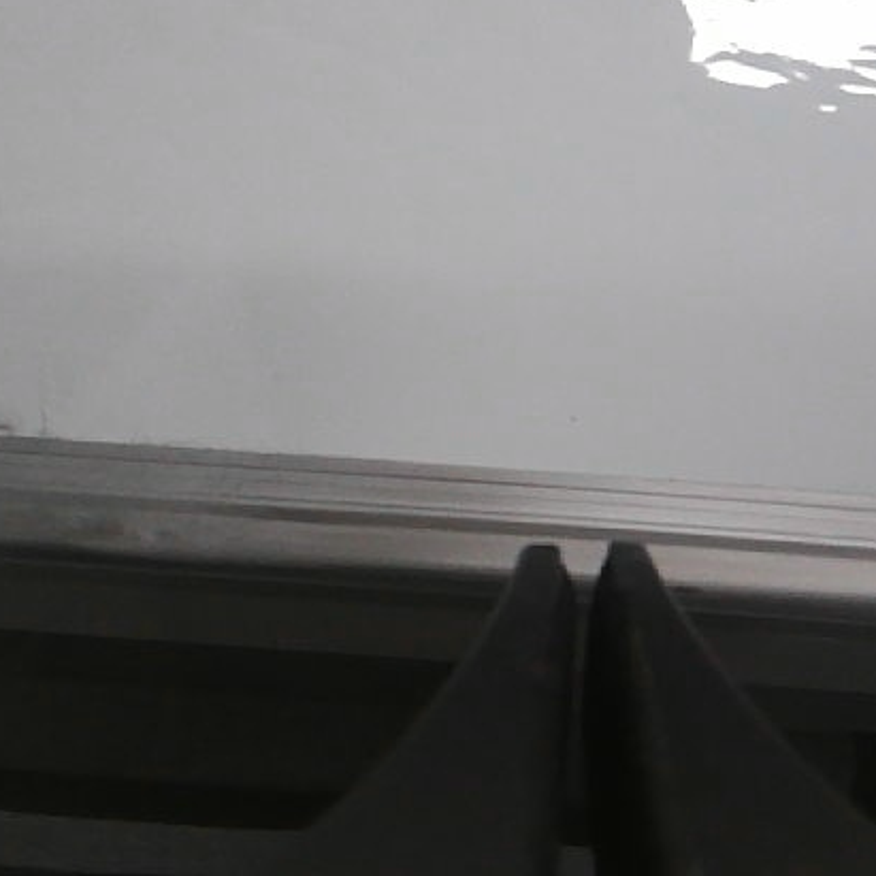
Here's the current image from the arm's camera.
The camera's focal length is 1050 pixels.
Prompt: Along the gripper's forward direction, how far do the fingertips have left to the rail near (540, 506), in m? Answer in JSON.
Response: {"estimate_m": 0.065}

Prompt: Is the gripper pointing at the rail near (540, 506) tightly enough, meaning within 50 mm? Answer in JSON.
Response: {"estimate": true}

